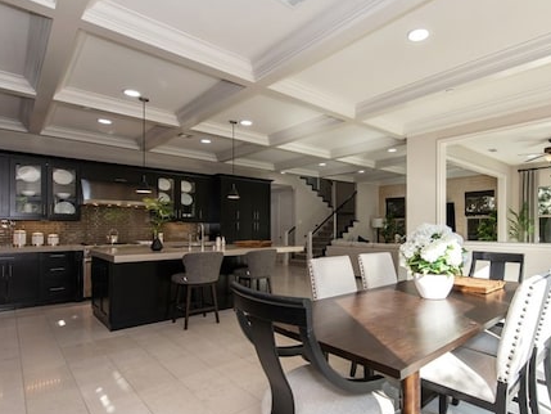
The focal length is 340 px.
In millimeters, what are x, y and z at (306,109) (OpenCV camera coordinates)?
(466, -1348, 4833)

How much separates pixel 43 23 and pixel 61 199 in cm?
378

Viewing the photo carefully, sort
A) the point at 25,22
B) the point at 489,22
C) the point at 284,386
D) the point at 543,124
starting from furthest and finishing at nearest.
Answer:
the point at 543,124 → the point at 25,22 → the point at 489,22 → the point at 284,386

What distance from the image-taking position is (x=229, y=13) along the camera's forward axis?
279 cm

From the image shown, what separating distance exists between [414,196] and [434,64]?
230 centimetres

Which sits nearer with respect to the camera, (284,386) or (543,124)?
(284,386)

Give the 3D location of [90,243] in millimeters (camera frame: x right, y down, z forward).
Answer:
(-3226, 674, 6615)

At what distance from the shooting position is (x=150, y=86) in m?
4.26

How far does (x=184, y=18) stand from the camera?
2.91 m

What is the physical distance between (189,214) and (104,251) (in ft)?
10.0

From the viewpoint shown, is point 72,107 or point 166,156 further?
point 166,156

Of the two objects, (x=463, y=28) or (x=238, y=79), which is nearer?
(x=463, y=28)

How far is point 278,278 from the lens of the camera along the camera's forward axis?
25.6 feet

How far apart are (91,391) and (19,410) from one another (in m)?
0.40

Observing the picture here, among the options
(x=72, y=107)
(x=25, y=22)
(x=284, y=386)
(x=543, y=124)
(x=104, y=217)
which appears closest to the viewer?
(x=284, y=386)

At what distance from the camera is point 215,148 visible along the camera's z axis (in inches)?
287

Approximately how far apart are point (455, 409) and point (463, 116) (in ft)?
12.7

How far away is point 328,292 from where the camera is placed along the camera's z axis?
242 cm

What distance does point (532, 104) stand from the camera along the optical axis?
387 cm

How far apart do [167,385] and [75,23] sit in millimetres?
2805

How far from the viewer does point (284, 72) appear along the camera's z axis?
11.0 ft

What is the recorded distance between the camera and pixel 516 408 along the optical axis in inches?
79.7

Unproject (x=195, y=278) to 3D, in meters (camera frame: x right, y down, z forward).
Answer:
(-0.91, 0.86, 4.22)
